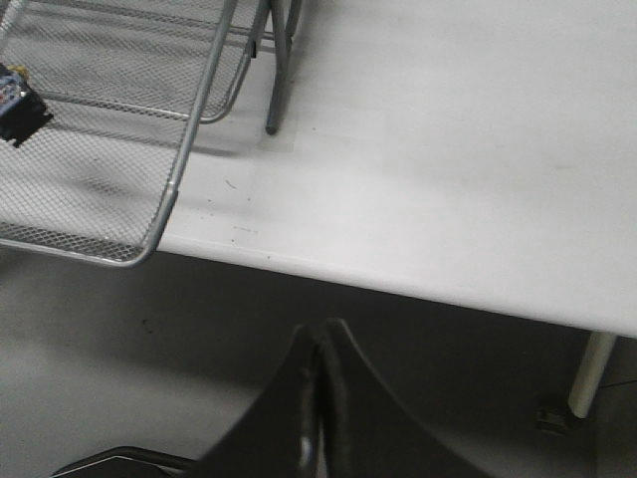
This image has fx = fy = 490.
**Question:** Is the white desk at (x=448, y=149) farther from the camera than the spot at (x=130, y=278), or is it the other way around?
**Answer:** spot at (x=130, y=278)

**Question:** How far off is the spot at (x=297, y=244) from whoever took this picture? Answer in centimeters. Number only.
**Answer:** 38.5

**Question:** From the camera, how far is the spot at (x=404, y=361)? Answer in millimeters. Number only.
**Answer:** 1072

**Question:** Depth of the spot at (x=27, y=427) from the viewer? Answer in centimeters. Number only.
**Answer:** 107.7

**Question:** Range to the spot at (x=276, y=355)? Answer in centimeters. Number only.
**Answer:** 110.8

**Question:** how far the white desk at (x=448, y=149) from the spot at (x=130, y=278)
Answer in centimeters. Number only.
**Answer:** 98.7

